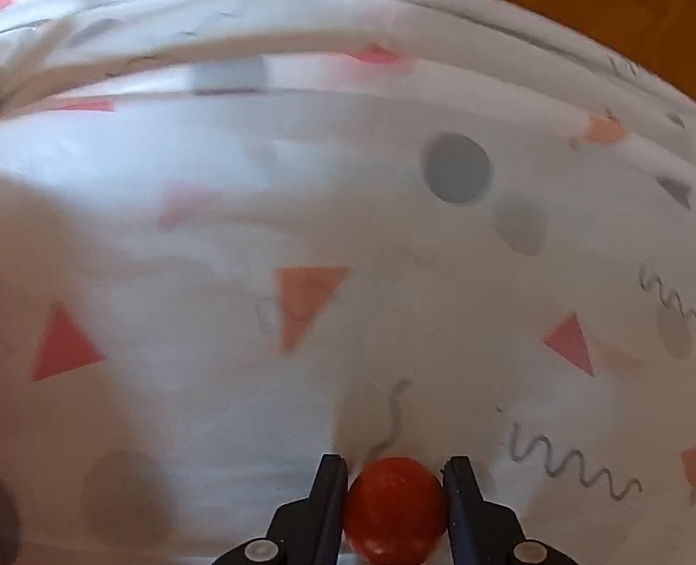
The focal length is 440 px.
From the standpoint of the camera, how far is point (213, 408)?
0.120 metres

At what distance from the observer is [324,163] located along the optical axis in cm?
16.0

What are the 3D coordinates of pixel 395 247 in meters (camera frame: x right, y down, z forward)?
(0.017, -0.013, 0.155)

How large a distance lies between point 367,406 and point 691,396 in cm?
16.2

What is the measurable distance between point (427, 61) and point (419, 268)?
0.085 meters

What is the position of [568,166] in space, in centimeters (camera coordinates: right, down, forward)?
(9.9, -5.7, 17.8)

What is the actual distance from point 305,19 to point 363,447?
19.9 centimetres

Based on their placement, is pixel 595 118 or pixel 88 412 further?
pixel 595 118

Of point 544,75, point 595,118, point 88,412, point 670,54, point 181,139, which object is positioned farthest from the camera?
point 670,54

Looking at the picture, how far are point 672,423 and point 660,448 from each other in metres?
0.016

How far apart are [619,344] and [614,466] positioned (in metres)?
0.054

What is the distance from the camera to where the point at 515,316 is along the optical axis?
0.154m

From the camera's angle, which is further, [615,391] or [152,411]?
[615,391]

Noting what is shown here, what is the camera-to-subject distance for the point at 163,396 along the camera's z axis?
11.9cm

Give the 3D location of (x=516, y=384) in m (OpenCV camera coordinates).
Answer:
(0.059, 0.035, 0.142)

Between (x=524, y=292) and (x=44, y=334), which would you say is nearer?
(x=44, y=334)

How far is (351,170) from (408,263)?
42 mm

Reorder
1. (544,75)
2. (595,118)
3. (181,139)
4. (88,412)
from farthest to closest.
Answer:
(544,75), (595,118), (181,139), (88,412)

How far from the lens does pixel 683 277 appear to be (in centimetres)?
18.6

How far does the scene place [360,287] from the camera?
0.146 m

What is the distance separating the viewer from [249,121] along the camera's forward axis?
0.151 meters

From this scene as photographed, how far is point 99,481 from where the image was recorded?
0.336 feet

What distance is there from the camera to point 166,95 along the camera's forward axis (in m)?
0.140
